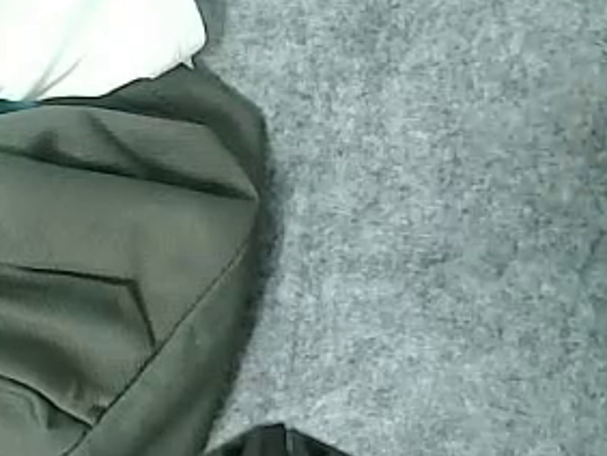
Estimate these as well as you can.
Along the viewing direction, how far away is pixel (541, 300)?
9.8 in
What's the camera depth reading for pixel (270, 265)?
10.3 in
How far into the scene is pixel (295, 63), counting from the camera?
10.4 in
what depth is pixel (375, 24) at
10.3 in
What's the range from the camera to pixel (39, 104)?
9.6 in
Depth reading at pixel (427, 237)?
10.0 in
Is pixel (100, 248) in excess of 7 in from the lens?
yes
